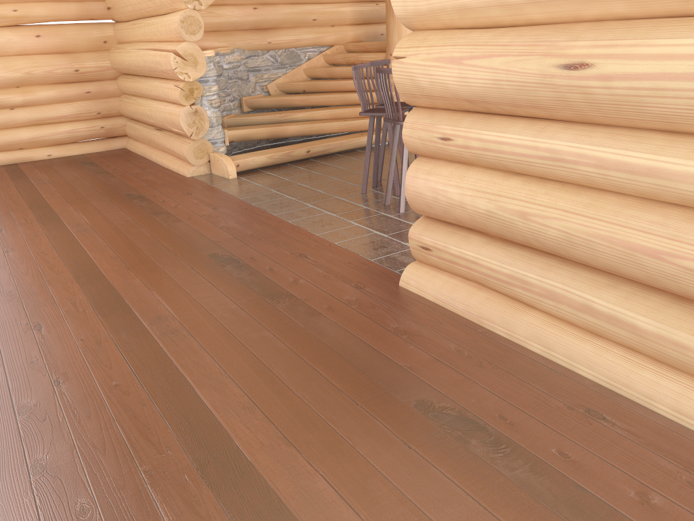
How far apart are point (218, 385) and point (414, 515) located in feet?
4.25

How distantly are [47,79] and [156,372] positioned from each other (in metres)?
7.74

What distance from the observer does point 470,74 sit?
320 centimetres

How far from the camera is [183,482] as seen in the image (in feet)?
7.91

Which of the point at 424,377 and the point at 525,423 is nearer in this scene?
the point at 525,423

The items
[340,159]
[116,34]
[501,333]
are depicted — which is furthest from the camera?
[116,34]

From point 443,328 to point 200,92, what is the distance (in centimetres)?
526

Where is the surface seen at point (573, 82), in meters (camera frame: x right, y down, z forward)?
(1.01, -0.80, 2.69)

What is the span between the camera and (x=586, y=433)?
256 cm

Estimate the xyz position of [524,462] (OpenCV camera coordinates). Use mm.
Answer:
(714, 812, 2412)

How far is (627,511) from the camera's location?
7.05 feet

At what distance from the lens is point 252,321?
3728 millimetres

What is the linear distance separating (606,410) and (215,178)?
19.2 ft

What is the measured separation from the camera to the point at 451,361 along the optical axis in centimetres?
317

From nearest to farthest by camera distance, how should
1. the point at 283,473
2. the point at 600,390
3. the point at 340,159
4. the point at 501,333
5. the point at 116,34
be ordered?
the point at 283,473 → the point at 600,390 → the point at 501,333 → the point at 340,159 → the point at 116,34

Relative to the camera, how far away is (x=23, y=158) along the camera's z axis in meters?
9.33

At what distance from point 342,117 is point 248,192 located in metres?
2.80

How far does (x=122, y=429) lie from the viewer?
2.76m

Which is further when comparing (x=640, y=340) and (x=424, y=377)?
(x=424, y=377)

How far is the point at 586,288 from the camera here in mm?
2967

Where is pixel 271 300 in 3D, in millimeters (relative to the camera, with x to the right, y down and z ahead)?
(-505, 265, 4015)

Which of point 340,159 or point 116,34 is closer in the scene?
point 340,159

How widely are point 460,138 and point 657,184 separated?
3.87 feet
